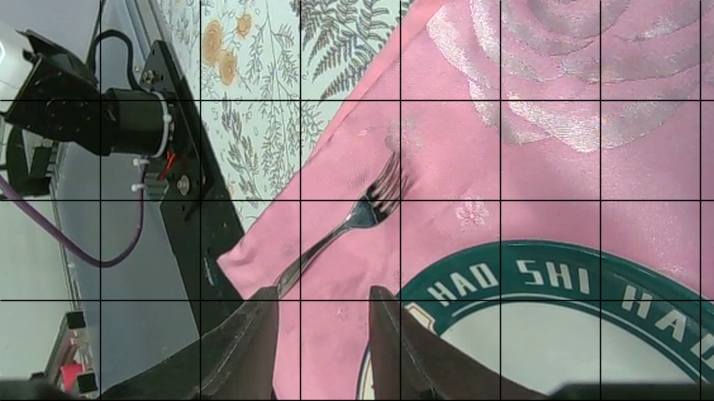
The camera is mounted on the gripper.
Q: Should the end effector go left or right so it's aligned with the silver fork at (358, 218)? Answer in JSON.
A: {"estimate": "right"}
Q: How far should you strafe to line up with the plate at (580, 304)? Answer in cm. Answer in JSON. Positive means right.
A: {"right_cm": 9.8}
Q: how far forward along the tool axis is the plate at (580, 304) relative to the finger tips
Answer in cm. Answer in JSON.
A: {"estimate_cm": 2.0}
